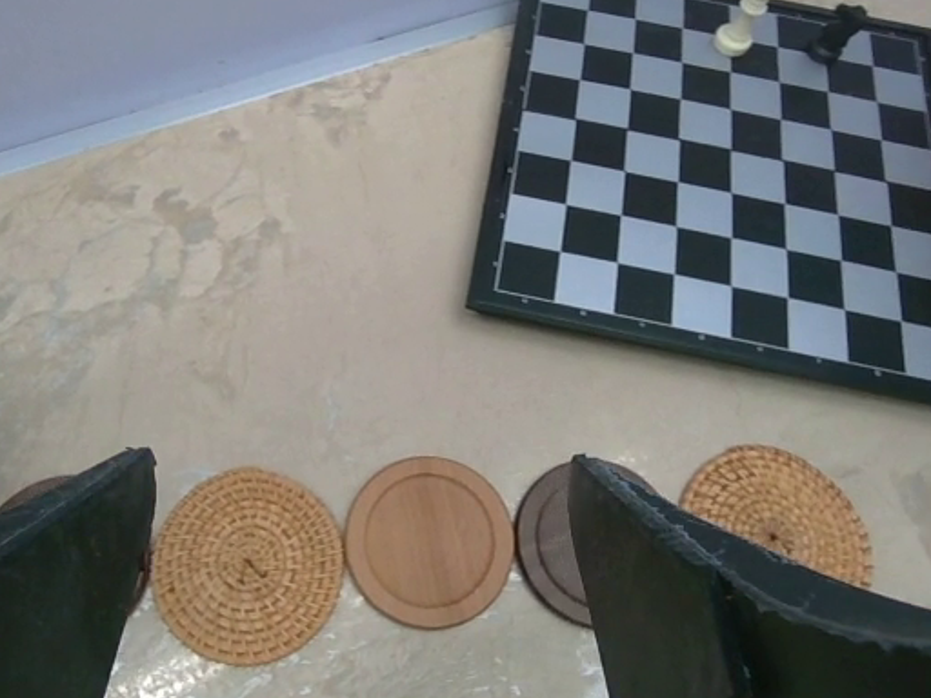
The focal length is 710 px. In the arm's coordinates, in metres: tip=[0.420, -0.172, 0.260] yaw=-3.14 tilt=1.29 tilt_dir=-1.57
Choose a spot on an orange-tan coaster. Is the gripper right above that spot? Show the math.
Orange-tan coaster: at (430, 528)
Where the gripper would land: (362, 602)
Offset right in the image ≈ 0.035 m
Offset up in the image ≈ 0.038 m
Image right, in the arm's axes = (cos(yaw), sin(yaw)) = (cos(-3.14), sin(-3.14)) = (-1.000, -0.002)
Image up, in the arm's axes = (-sin(yaw), cos(yaw)) = (0.002, -1.000)
Move = offset right × image right + offset up × image up = 0.035 × (-1.000, -0.002) + 0.038 × (0.002, -1.000) = (-0.035, -0.038) m
Target = tip + move = (0.420, -0.172) + (-0.035, -0.038) = (0.385, -0.210) m
Length of the move = √((-0.035)² + (-0.038)²) = 0.052 m
Lined up (within 0.02 m)? 0.052 ≥ 0.02, so no
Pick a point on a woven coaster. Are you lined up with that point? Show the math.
Woven coaster: at (248, 551)
Where the gripper would land: (362, 602)
Offset right in the image ≈ -0.060 m
Offset up in the image ≈ 0.024 m
Image right, in the arm's axes = (cos(yaw), sin(yaw)) = (cos(-3.14), sin(-3.14)) = (-1.000, -0.002)
Image up, in the arm's axes = (-sin(yaw), cos(yaw)) = (0.002, -1.000)
Move = offset right × image right + offset up × image up = -0.060 × (-1.000, -0.002) + 0.024 × (0.002, -1.000) = (0.060, -0.024) m
Target = tip + move = (0.420, -0.172) + (0.060, -0.024) = (0.480, -0.196) m
Length of the move = √(0.060² + (-0.024)²) = 0.065 m
Lined up (within 0.02 m)? 0.065 ≥ 0.02, so no
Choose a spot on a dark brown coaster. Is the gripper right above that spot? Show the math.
Dark brown coaster: at (546, 555)
Where the gripper would land: (362, 602)
Offset right in the image ≈ 0.097 m
Offset up in the image ≈ 0.024 m
Image right, in the arm's axes = (cos(yaw), sin(yaw)) = (cos(-3.14), sin(-3.14)) = (-1.000, -0.002)
Image up, in the arm's axes = (-sin(yaw), cos(yaw)) = (0.002, -1.000)
Move = offset right × image right + offset up × image up = 0.097 × (-1.000, -0.002) + 0.024 × (0.002, -1.000) = (-0.097, -0.024) m
Target = tip + move = (0.420, -0.172) + (-0.097, -0.024) = (0.323, -0.196) m
Length of the move = √((-0.097)² + (-0.024)²) = 0.100 m
Lined up (within 0.02 m)? 0.100 ≥ 0.02, so no
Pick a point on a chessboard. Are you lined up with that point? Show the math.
Chessboard: at (753, 209)
Where the gripper would land: (362, 602)
Offset right in the image ≈ 0.247 m
Offset up in the image ≈ 0.239 m
Image right, in the arm's axes = (cos(yaw), sin(yaw)) = (cos(-3.14), sin(-3.14)) = (-1.000, -0.002)
Image up, in the arm's axes = (-sin(yaw), cos(yaw)) = (0.002, -1.000)
Move = offset right × image right + offset up × image up = 0.247 × (-1.000, -0.002) + 0.239 × (0.002, -1.000) = (-0.247, -0.239) m
Target = tip + move = (0.420, -0.172) + (-0.247, -0.239) = (0.173, -0.411) m
Length of the move = √((-0.247)² + (-0.239)²) = 0.344 m
Lined up (within 0.02 m)? 0.344 ≥ 0.02, so no
